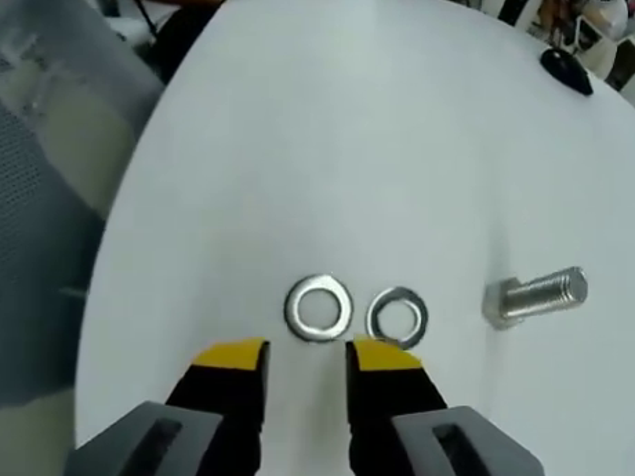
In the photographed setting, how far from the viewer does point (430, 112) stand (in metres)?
0.198

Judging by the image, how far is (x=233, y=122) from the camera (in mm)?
186

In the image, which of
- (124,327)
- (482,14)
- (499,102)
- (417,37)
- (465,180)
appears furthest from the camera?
(482,14)

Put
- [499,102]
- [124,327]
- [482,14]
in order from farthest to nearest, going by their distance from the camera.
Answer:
[482,14] > [499,102] > [124,327]

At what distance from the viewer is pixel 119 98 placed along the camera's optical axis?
0.179 meters

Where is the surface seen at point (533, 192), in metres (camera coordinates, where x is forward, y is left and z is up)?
(0.183, -0.171, 0.031)

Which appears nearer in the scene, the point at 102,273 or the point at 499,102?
the point at 102,273

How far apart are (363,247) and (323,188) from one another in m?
0.043

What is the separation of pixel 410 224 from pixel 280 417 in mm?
130

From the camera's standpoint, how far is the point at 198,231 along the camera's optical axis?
6.29 inches

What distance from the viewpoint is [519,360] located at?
5.66 inches

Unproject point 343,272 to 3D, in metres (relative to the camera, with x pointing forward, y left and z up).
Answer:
(0.157, -0.014, -0.019)

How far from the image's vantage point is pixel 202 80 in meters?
0.199

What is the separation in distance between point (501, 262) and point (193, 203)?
198mm

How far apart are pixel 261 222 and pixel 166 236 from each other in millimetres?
59

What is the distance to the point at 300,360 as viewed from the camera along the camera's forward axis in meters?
0.141

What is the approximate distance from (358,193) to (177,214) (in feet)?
0.361

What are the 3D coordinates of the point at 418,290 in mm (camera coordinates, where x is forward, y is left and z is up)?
(156, -57, -30)

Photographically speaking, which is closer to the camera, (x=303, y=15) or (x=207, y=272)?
(x=207, y=272)

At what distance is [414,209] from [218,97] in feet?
0.529

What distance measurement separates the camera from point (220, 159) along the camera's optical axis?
0.175 meters

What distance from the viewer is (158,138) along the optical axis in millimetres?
179

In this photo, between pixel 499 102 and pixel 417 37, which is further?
pixel 417 37
